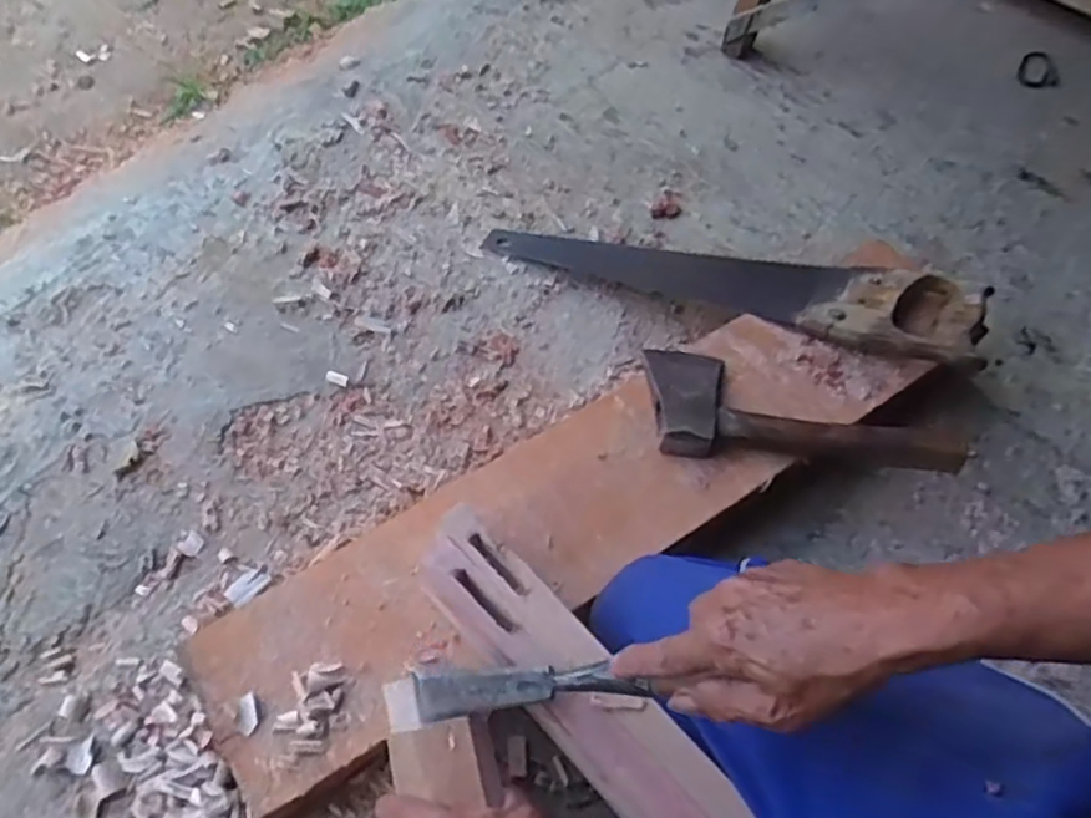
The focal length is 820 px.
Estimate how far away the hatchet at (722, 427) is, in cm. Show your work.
Edge pixels: (656, 419), (966, 442)
Real size ≈ 29.4 cm
Size in the image = √((966 - 656)² + (442 - 419)²) = 311 px
Distance from the camera = focal length × real size / size in the image = 820 × 29.4 / 311 = 77.5 cm
